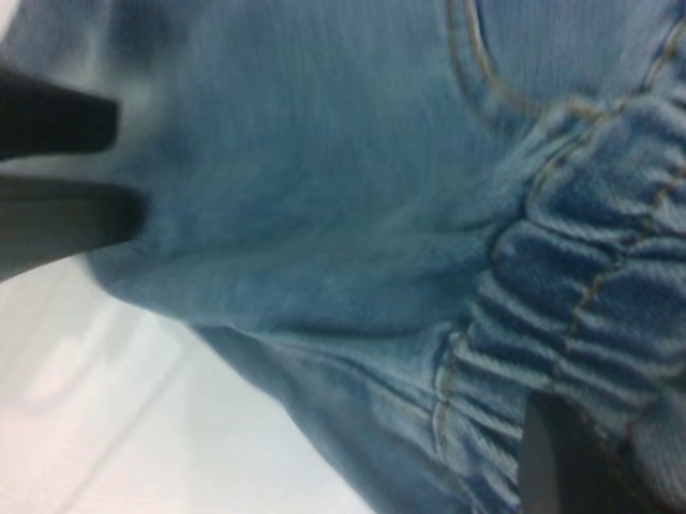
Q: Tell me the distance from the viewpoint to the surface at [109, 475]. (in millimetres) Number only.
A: 350
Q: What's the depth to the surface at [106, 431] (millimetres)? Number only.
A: 358
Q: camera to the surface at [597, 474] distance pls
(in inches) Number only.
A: 3.7
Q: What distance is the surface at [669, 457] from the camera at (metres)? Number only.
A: 0.109
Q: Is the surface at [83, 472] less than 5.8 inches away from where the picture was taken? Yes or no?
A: no
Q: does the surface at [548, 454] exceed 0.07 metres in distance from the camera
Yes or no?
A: yes
